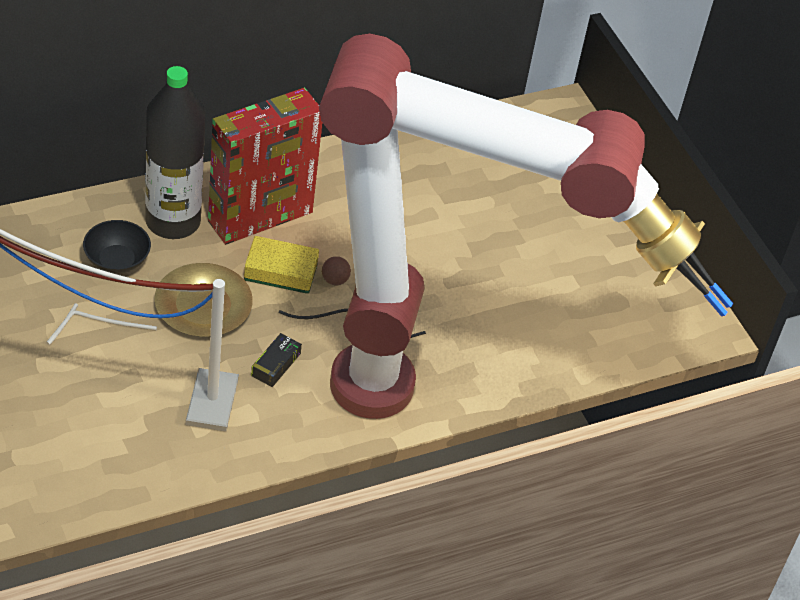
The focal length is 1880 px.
Compute the norm of the vector from point (196, 178) to the bottle at (174, 158). Answer in a sentence.
Answer: The 3D distance between point (196, 178) and the bottle at (174, 158) comes to 0.2 feet.
Say how far the ball at (336, 270) is from the box at (276, 360). Answer in a sentence.
Answer: In the real scene, the ball at (336, 270) and the box at (276, 360) are separated by 0.6 feet, point to point.
Find out if the box at (276, 360) is farther than 3.8 feet from the camera
Answer: Yes.
